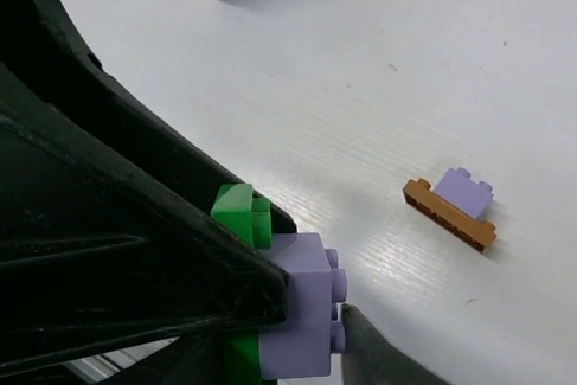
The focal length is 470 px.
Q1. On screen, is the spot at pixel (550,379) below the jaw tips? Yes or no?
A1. Yes.

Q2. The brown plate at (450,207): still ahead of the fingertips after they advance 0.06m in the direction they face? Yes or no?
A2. yes

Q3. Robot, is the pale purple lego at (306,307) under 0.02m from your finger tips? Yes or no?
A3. no

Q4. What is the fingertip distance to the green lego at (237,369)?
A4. That's about 0.030m.

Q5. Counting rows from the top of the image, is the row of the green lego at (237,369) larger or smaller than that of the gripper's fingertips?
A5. The row number is larger for the green lego at (237,369).

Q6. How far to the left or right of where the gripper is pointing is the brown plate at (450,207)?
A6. 0.095m to the right.

